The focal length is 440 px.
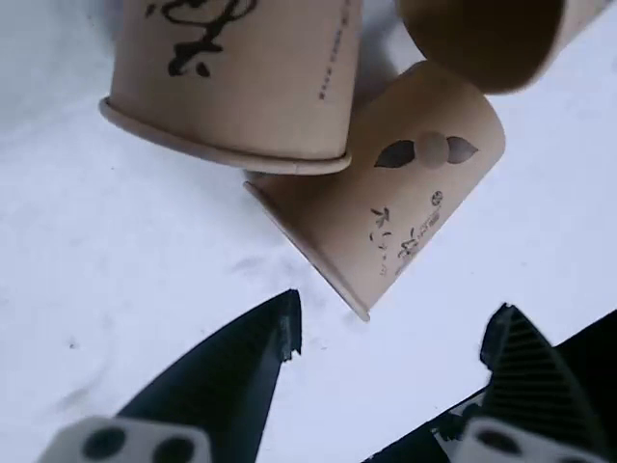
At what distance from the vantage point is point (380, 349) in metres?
0.388

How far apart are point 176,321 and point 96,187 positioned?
9.6 cm

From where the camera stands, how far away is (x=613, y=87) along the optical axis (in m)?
0.335

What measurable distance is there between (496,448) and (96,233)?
167 millimetres

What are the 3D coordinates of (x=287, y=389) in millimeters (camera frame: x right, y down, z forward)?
(-12, 130, 347)

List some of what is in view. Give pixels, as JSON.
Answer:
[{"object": "leaf-marked cup", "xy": [386, 193]}, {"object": "brush-marked cup", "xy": [242, 68]}]

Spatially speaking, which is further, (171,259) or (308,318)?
(308,318)

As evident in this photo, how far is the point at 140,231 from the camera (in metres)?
0.195

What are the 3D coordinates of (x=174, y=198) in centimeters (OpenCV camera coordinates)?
(-5.7, -1.2, 19.4)

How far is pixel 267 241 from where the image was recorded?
24.2 cm

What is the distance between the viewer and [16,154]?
151mm

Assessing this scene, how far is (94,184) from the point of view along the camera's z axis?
0.172 m

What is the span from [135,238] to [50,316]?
5.1 cm

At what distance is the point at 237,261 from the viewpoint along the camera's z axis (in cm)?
23.9

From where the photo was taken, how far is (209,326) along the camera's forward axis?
25.7 cm

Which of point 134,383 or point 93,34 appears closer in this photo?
point 93,34

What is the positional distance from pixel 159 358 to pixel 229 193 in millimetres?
109

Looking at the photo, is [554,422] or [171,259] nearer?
[554,422]
